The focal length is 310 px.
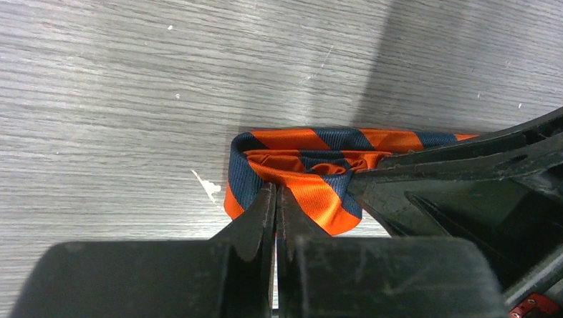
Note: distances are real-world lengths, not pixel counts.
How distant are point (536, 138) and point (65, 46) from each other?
19.3cm

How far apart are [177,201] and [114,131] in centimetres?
4.9

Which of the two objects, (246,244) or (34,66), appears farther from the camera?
(34,66)

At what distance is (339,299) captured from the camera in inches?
1.21

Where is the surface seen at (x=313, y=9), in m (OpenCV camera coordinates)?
(0.015, -0.069, 0.142)

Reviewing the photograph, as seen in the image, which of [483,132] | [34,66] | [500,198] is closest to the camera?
[500,198]

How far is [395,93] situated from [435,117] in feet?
0.111

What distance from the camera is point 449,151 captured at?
0.148 meters

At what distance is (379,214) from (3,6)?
18.1 centimetres

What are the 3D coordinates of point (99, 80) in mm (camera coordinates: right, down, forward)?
(-80, -35, 135)

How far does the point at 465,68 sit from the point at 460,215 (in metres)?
0.096

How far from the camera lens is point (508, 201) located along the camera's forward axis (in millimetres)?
104

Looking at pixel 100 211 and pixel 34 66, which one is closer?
pixel 34 66

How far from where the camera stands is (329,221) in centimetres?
15.5

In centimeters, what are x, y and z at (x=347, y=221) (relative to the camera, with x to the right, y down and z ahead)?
(3.4, 3.3, 16.3)

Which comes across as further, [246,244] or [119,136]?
[119,136]

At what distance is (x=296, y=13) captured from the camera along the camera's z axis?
141mm

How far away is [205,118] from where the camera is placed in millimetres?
153

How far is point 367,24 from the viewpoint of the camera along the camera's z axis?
151mm

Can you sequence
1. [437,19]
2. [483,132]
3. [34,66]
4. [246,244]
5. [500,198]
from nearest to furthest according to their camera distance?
[246,244] < [500,198] < [34,66] < [437,19] < [483,132]

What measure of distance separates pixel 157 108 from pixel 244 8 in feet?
0.201

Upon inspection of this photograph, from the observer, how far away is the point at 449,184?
11.7cm

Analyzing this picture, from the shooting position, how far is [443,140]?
182 mm
